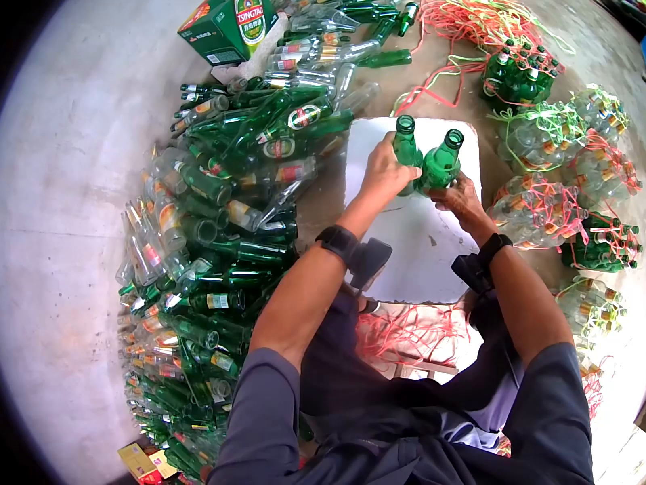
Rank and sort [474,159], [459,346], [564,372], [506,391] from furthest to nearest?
[459,346]
[474,159]
[506,391]
[564,372]

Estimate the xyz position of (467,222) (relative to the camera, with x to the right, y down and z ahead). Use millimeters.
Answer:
(233, -33, 353)

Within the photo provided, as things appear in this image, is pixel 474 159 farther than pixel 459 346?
No

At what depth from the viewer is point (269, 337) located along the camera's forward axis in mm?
266

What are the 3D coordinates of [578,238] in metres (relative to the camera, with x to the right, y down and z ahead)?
(0.802, -0.015, 0.474)

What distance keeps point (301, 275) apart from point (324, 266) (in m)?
0.031

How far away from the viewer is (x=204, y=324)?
68.1 centimetres

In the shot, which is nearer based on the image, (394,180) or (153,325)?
(394,180)

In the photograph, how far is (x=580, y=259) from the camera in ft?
1.552

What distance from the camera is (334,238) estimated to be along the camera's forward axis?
1.030ft

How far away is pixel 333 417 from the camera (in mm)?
383

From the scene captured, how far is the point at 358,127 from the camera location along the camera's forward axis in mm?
580

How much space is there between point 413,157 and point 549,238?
49.5 centimetres

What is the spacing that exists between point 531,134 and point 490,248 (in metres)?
0.514

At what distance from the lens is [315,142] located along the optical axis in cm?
78.2

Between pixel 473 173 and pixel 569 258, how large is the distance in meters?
0.554

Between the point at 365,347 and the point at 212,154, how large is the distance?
0.780 m

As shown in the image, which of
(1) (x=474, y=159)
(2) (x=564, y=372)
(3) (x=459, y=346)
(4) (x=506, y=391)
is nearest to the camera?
(2) (x=564, y=372)

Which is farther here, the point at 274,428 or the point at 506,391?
the point at 506,391

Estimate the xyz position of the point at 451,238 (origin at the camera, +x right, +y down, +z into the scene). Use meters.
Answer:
(0.287, -0.009, 0.509)

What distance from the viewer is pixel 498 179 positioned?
26.88 inches

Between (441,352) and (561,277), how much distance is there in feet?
1.751

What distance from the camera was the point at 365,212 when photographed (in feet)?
1.093
